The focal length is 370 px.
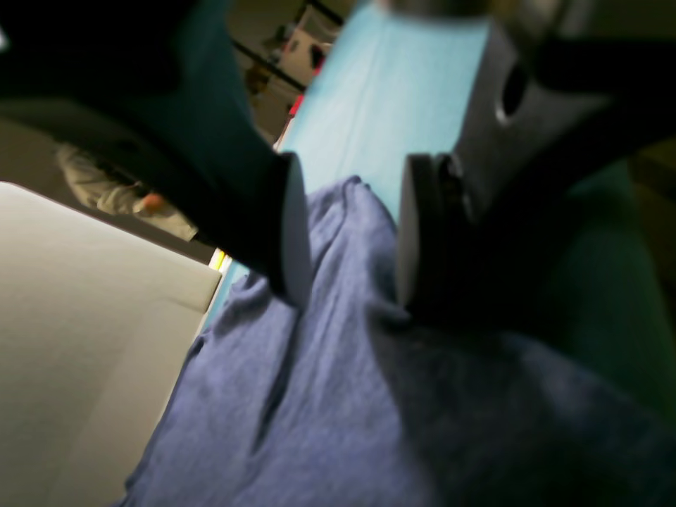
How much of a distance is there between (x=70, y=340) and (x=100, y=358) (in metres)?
0.06

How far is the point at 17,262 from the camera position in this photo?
0.67 meters

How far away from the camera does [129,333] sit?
2.418 feet

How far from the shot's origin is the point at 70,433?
0.65m

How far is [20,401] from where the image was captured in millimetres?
622

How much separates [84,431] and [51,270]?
282mm

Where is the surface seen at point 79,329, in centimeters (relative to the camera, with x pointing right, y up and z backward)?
(-45.3, -13.5, -69.4)

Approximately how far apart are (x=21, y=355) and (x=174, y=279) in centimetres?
26.6

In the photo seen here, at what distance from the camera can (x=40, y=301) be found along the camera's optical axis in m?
0.67

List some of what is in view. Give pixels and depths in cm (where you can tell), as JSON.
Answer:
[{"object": "sleeve", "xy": [343, 281]}, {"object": "white tabletop", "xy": [34, 317], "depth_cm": 66.2}]

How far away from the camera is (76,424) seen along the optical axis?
65.4 cm

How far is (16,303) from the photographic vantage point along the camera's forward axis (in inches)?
25.72

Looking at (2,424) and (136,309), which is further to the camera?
(136,309)

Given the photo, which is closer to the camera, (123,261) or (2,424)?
(2,424)

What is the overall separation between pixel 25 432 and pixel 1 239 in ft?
1.04

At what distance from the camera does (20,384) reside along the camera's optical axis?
627mm

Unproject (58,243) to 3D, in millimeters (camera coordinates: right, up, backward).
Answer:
(-501, 17, -710)
